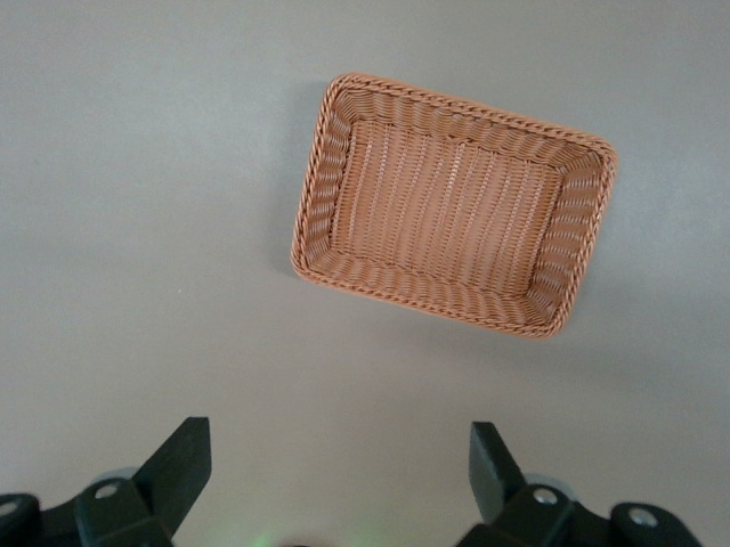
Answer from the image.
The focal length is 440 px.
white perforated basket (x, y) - Not in view.
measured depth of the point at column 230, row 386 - 63.3 centimetres.
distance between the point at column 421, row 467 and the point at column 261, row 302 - 33.6 centimetres.
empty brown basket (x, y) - column 318, row 194
